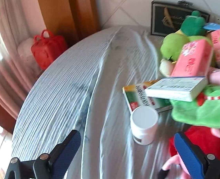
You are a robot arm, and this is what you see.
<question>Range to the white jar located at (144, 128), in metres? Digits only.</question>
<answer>0.157</answer>
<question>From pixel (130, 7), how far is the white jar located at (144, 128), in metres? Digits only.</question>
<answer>0.647</answer>
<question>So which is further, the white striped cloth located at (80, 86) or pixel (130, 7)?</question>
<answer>pixel (130, 7)</answer>
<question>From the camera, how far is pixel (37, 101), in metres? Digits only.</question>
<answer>0.328</answer>
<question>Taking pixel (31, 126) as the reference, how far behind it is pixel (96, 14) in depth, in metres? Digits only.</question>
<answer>0.343</answer>
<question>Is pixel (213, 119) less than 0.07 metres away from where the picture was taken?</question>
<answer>No</answer>
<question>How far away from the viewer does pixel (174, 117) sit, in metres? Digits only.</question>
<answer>0.151</answer>
